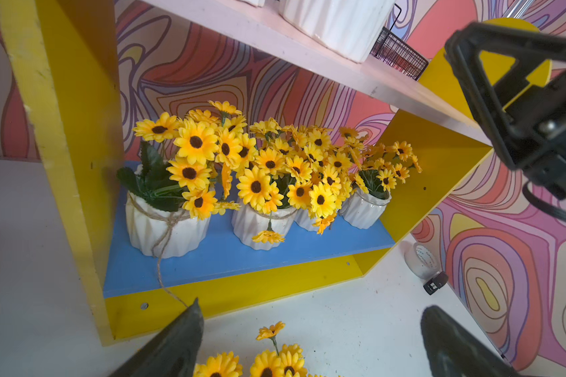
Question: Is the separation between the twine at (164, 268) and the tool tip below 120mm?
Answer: No

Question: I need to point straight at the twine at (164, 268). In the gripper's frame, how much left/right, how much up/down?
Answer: Left 174mm; down 107mm

